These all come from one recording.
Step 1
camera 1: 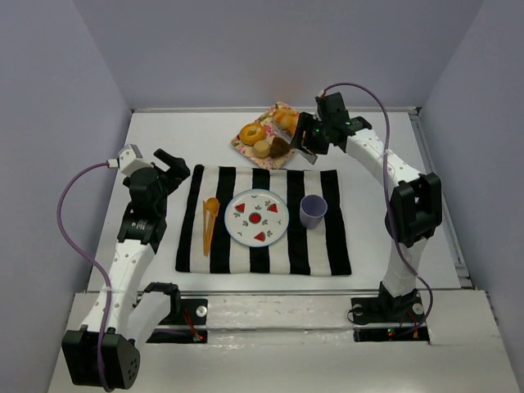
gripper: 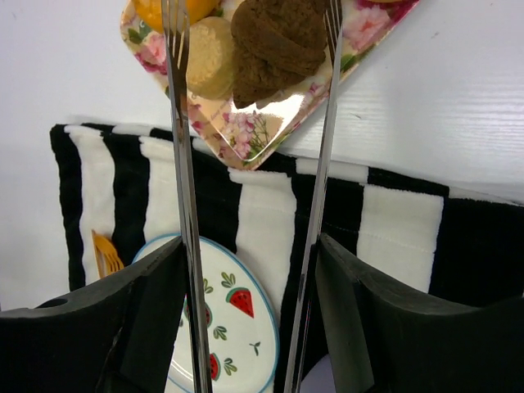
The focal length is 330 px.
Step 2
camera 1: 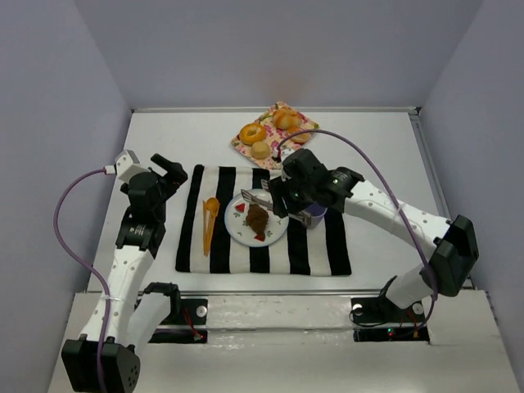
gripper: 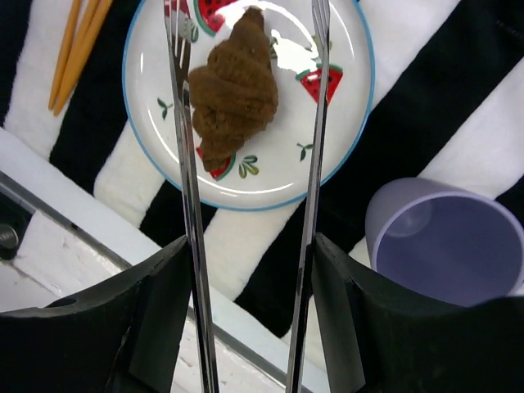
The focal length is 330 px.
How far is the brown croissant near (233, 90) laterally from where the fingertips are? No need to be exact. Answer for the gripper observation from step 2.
15mm to the left
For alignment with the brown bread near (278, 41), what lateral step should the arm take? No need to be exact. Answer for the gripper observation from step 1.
16mm to the right
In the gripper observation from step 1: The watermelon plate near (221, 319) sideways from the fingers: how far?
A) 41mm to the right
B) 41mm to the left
B
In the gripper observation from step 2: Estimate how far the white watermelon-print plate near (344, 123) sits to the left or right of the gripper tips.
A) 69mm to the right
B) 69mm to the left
A
